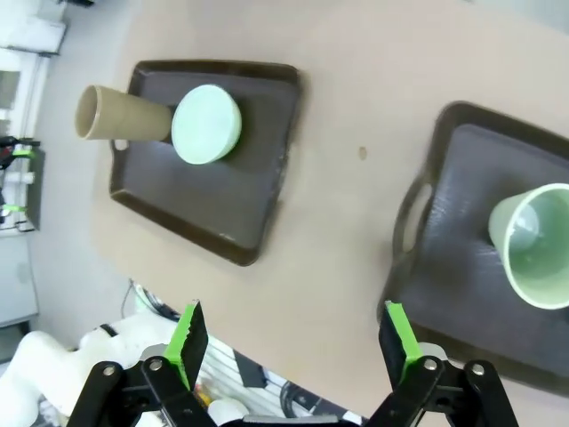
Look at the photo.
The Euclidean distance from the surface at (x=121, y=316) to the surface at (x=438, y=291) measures 235.7 cm.
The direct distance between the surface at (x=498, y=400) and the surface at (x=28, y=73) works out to 428.4 cm.
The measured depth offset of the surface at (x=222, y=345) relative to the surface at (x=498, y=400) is 64.1 cm.
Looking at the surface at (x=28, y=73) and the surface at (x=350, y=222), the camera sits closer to the surface at (x=350, y=222).
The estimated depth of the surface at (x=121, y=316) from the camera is 212.2 cm.
